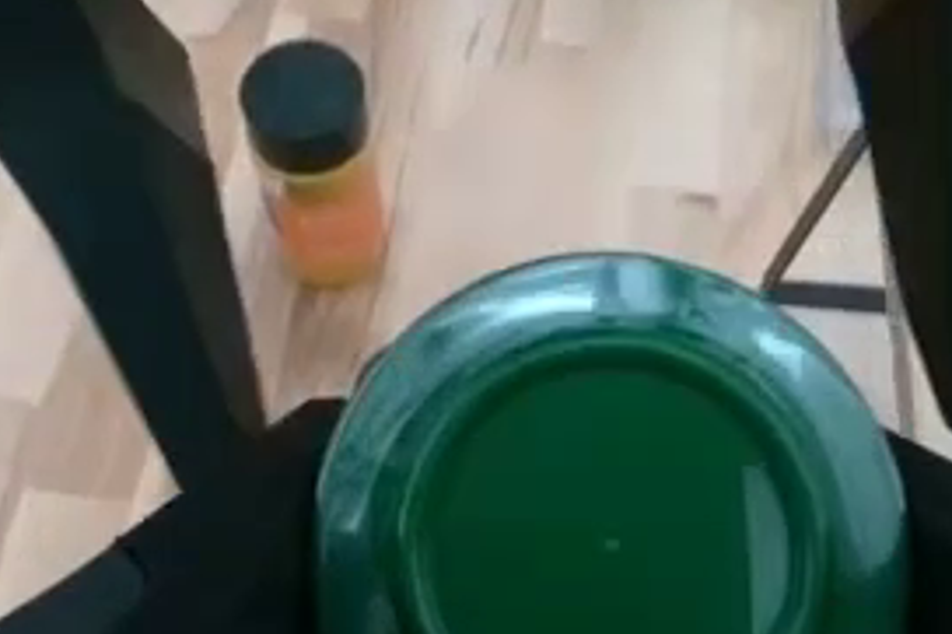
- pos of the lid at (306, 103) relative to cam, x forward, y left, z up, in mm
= (398, 63, 57)
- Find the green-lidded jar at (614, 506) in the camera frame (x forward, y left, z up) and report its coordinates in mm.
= (83, -9, -18)
